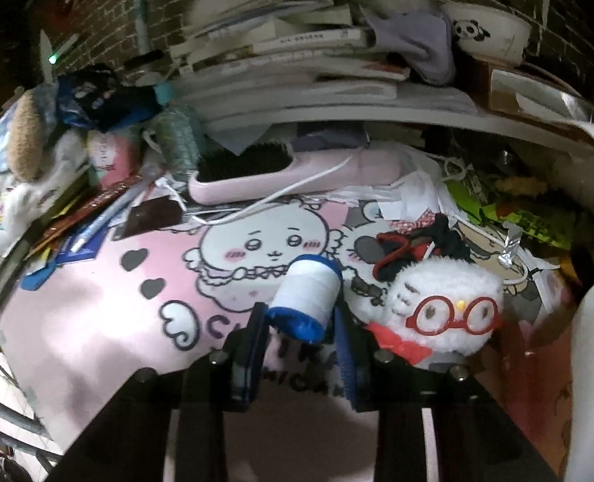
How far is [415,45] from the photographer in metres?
0.181

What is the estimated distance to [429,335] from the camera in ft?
0.322

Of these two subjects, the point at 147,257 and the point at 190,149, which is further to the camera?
the point at 190,149

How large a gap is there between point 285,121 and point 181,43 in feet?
0.792

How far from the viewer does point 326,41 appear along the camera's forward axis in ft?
0.634

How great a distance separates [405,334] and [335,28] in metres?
0.322

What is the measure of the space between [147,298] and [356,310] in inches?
5.63

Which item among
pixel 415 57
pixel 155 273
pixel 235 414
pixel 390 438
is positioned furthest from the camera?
pixel 415 57

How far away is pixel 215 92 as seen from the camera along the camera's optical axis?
9.26 inches

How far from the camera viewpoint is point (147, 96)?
0.227 m

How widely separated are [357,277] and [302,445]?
10.8 cm

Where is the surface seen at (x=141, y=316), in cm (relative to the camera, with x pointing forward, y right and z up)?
(14.4, -10.7, -5.2)

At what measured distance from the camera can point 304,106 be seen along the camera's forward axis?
202 millimetres

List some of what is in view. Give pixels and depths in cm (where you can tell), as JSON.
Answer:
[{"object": "white thread spool", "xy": [307, 291]}, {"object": "pink cartoon mat", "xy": [95, 293], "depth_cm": 15.6}, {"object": "white plush owl", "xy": [446, 310], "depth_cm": 9.6}, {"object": "pink hairbrush", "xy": [285, 174], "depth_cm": 20.7}]

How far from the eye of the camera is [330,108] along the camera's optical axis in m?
0.194

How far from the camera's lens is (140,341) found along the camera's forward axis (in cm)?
13.1

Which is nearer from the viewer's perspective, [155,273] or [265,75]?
[155,273]

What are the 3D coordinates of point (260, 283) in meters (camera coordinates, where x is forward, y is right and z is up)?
(0.162, -0.024, -0.028)
